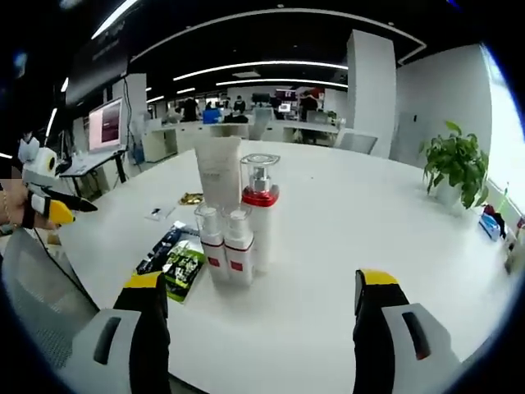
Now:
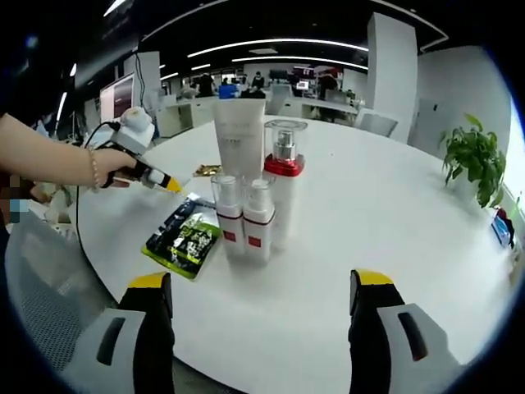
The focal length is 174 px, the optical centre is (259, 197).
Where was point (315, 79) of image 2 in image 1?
[297, 100]
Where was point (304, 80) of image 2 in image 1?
[286, 102]
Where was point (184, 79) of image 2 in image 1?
[170, 102]
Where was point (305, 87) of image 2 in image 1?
[287, 109]
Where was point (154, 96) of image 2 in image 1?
[140, 120]
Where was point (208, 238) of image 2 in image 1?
[195, 264]
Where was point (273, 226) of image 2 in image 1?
[253, 251]
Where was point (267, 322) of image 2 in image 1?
[253, 338]
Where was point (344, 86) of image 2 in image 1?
[325, 106]
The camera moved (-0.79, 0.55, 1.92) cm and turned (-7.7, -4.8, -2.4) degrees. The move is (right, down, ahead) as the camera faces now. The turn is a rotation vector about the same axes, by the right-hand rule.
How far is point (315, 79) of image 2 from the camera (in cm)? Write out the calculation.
Same point in image 1: (297, 100)
Lens distortion: too large to triangulate
Depth by eye ≈ 388.0 cm
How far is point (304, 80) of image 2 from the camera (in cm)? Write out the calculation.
Same point in image 1: (286, 102)
Lens distortion: too large to triangulate
Depth by eye ≈ 388.9 cm
